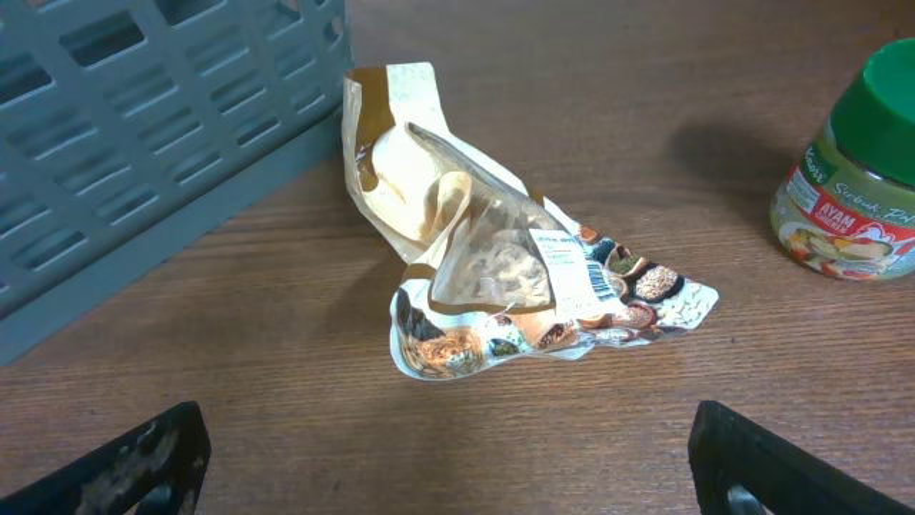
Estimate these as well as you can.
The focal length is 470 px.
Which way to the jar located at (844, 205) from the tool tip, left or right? right
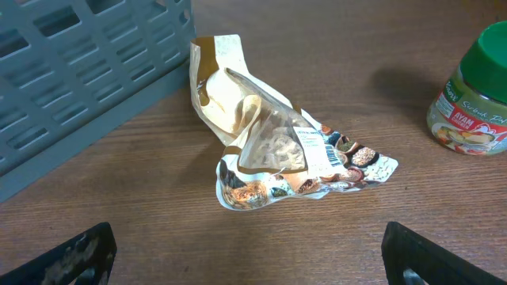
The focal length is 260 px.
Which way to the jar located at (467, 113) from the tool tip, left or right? right
